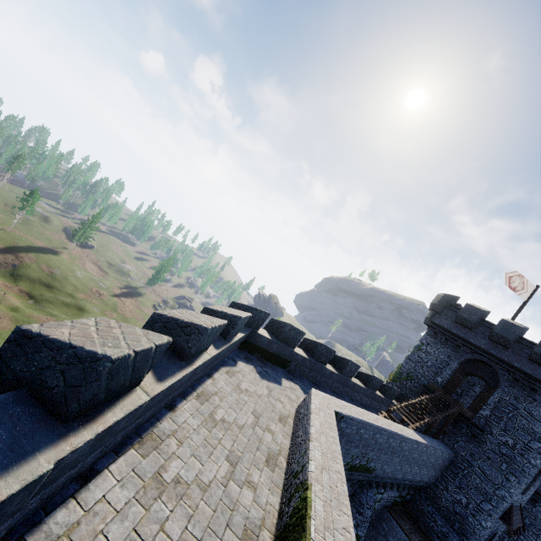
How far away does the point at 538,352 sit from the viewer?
1830 cm

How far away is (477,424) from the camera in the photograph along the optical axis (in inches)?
744

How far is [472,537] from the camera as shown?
17.0 metres

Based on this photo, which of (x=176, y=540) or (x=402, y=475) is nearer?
(x=176, y=540)

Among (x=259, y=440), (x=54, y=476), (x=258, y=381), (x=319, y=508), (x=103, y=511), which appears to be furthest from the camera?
(x=258, y=381)

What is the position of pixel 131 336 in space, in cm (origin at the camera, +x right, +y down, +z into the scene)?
(-195, 93, 380)

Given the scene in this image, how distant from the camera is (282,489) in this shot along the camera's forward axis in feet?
19.8

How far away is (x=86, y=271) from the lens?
76.1m

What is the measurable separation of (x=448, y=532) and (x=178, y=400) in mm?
22286

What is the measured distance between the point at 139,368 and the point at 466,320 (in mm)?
25714

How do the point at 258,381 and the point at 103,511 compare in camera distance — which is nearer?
the point at 103,511

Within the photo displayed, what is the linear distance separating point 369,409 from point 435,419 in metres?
4.19

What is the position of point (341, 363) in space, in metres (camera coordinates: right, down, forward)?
(4.48, 5.80, 16.95)

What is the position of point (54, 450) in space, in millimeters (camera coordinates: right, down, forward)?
(-2163, 1799, 2709)

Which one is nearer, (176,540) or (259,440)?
(176,540)

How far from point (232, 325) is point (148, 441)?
4.06m

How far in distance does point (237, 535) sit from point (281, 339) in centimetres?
901

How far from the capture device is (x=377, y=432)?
12016mm

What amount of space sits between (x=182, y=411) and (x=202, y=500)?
187 centimetres

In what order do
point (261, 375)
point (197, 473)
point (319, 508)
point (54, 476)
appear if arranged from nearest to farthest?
1. point (54, 476)
2. point (319, 508)
3. point (197, 473)
4. point (261, 375)

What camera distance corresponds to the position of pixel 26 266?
5894 cm

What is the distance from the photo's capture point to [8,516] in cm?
242

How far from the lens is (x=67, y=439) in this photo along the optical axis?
9.42 ft
